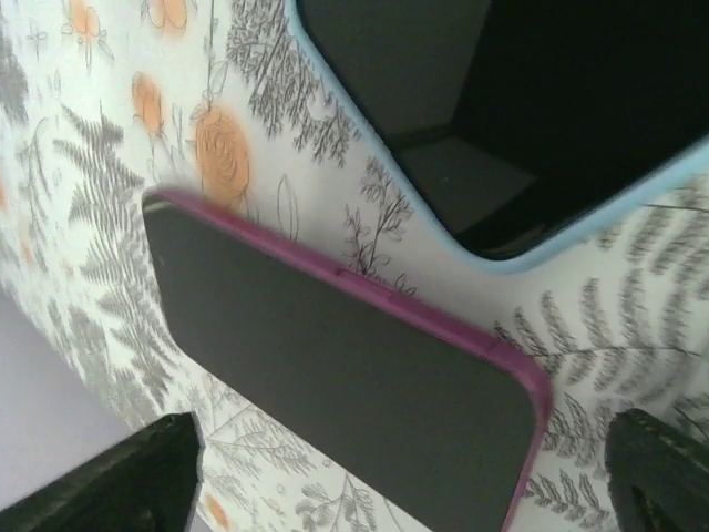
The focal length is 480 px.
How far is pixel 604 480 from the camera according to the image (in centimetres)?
10.2

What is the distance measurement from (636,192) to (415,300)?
6.0 cm

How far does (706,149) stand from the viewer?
0.059 meters

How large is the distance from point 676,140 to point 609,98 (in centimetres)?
1.1

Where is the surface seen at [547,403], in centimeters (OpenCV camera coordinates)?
(4.2, 3.0, 10.0)

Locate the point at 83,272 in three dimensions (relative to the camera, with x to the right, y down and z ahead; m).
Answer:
(-0.146, 0.003, 0.271)

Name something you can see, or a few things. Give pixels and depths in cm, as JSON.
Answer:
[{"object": "magenta case", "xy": [342, 377], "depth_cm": 13.7}, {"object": "light blue case", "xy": [586, 100], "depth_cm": 6.7}]

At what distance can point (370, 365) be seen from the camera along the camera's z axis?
0.127 m

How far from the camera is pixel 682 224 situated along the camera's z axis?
7.4 cm

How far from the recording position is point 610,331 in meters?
0.089

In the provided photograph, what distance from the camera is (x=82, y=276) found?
275mm

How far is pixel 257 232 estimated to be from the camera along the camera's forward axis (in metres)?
0.145

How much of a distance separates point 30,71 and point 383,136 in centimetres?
20.4

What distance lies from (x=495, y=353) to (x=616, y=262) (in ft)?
0.104

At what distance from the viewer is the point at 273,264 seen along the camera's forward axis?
0.137m

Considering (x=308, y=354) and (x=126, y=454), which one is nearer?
(x=126, y=454)

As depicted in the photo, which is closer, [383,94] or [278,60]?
[383,94]

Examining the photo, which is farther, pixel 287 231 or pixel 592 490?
pixel 287 231
